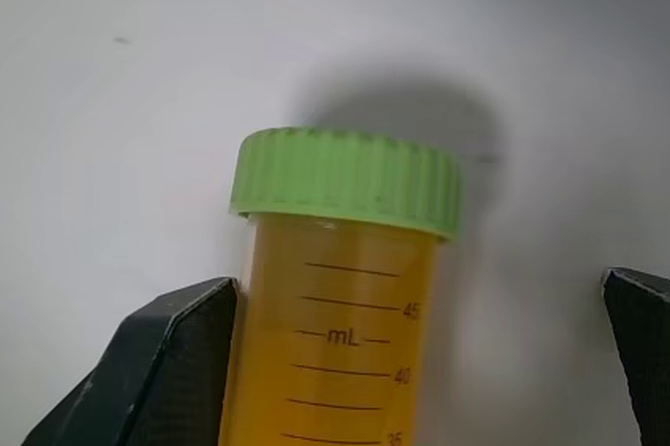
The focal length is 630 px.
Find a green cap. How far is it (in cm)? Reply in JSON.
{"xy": [345, 181], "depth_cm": 9.0}
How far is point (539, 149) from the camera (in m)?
0.11
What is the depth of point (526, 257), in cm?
11.1
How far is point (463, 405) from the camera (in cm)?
10.9
